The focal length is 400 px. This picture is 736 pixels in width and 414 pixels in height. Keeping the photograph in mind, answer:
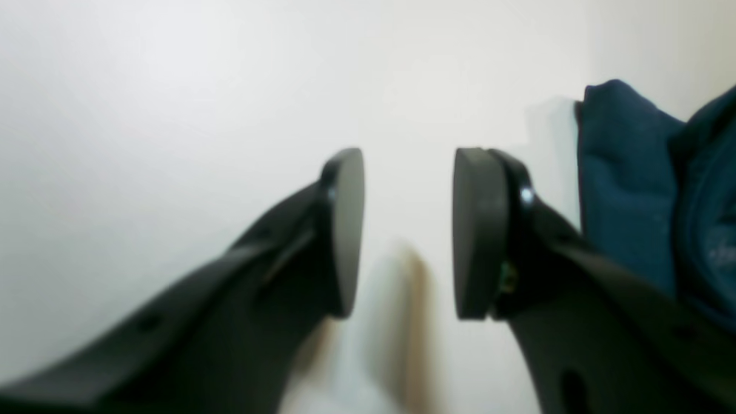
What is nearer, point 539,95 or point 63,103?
point 63,103

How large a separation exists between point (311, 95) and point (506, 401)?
0.15 metres

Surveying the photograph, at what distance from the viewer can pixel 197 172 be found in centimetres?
14.0

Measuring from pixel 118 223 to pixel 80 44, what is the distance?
0.06 metres

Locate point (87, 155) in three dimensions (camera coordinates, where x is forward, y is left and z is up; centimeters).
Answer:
(13.1, 8.4, 1.6)

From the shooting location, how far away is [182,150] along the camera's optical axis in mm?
139

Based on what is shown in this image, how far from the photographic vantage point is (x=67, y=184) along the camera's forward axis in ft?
0.42

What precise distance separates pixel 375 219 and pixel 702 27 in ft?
0.98

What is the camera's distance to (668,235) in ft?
0.66

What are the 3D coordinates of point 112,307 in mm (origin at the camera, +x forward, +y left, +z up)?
(126, 73, -29)

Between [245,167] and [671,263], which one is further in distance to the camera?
[671,263]

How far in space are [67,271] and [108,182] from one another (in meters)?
0.03

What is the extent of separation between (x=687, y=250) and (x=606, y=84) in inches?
3.92

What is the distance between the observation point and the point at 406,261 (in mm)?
157

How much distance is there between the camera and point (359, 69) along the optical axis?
16.2 cm

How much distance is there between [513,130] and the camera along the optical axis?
18.4 cm

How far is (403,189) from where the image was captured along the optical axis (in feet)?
0.53

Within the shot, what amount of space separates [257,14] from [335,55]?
0.101ft

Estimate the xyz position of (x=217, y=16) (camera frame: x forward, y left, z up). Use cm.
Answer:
(14.6, 5.2, 6.7)

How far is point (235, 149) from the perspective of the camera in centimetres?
14.4
